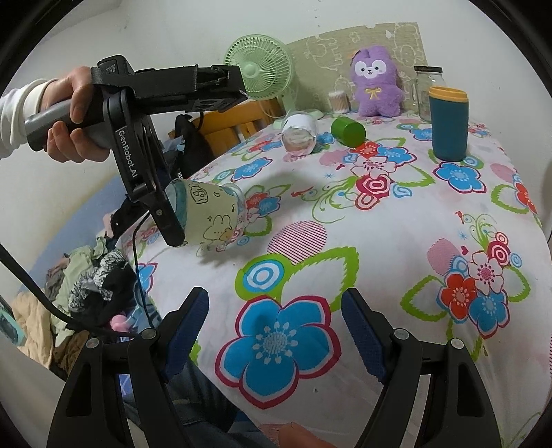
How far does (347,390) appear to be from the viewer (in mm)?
95

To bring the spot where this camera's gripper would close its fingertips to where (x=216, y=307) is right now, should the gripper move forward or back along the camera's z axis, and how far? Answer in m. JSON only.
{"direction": "forward", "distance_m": 0.048}

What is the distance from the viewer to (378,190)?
0.734 ft

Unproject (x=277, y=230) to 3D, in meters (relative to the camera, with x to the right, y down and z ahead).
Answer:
(0.003, -0.006, 0.232)

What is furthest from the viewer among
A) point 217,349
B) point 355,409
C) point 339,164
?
point 339,164

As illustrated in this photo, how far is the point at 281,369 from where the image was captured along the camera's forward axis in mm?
120

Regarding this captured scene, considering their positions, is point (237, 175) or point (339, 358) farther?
point (237, 175)

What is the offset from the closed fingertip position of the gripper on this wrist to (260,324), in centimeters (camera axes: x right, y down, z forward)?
(-1.2, 3.1, 2.3)

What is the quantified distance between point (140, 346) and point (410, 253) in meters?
0.188

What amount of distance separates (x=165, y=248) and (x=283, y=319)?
224mm

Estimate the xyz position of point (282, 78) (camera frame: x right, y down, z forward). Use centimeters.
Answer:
(2.0, -42.7, 46.3)

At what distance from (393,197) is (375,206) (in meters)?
0.028

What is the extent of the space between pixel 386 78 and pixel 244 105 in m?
0.593

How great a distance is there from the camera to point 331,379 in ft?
0.343

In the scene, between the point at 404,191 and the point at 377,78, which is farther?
the point at 377,78

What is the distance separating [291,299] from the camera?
161 millimetres

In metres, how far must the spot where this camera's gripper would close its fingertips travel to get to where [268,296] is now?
0.043

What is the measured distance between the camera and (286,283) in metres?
0.175

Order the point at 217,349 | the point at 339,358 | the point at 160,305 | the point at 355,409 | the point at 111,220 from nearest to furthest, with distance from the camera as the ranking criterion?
the point at 355,409 < the point at 339,358 < the point at 217,349 < the point at 160,305 < the point at 111,220

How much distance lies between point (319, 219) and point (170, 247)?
211mm

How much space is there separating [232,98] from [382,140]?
0.303 m

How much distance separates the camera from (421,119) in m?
0.375

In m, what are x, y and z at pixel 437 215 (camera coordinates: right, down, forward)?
(0.161, -0.020, 0.164)

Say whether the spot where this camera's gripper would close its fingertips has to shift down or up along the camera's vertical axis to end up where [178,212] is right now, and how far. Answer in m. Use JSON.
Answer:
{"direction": "up", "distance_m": 0.056}

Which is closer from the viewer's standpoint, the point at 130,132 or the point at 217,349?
the point at 130,132

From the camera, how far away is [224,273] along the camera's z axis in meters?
0.207

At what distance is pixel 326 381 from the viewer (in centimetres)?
10.5
